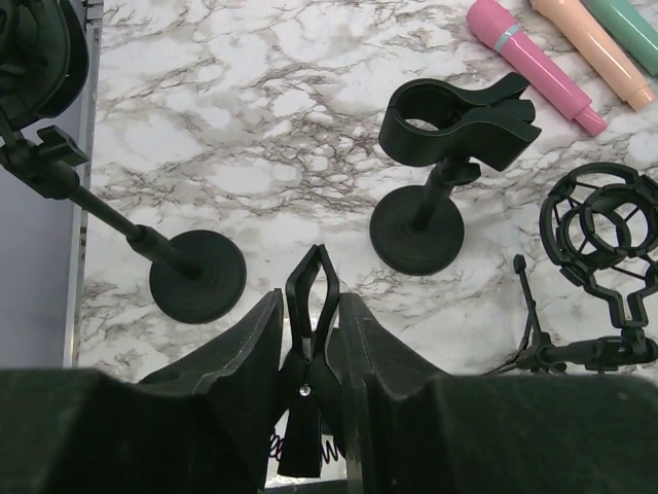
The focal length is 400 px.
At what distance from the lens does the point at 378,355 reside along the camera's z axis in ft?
0.285

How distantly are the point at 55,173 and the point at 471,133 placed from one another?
249mm

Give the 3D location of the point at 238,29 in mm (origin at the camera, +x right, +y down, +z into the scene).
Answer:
(-134, -318, 572)

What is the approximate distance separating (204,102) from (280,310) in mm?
486

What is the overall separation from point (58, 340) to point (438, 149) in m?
0.480

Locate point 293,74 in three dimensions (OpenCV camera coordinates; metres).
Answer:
(-0.052, -0.242, 0.547)

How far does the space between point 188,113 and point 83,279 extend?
9.72 inches

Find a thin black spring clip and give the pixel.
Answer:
(311, 283)

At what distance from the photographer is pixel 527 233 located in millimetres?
477

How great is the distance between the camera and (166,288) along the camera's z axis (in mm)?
448

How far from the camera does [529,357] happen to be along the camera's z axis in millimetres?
373

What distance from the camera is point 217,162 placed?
0.511 m

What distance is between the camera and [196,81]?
1.793ft

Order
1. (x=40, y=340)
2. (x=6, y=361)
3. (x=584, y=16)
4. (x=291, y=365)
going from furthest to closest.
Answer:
(x=584, y=16) > (x=40, y=340) > (x=6, y=361) > (x=291, y=365)

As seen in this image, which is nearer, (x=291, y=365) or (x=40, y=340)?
(x=291, y=365)

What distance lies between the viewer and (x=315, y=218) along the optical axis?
48.7 centimetres

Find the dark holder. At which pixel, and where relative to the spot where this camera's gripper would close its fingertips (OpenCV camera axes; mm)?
(31, 63), offset (-138, -109, 42)

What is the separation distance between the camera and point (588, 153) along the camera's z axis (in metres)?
0.505

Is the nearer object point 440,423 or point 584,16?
point 440,423
